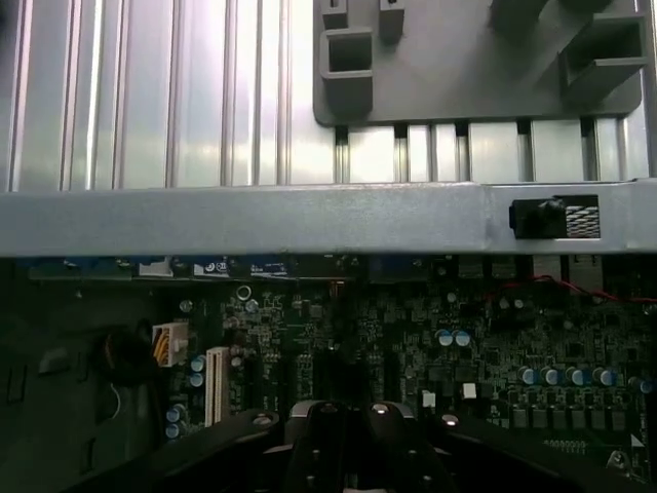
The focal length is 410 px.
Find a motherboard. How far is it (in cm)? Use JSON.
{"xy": [552, 351], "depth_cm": 22.8}
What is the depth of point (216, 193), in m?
0.098
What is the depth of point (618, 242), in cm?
8.9
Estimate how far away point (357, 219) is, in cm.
9.4
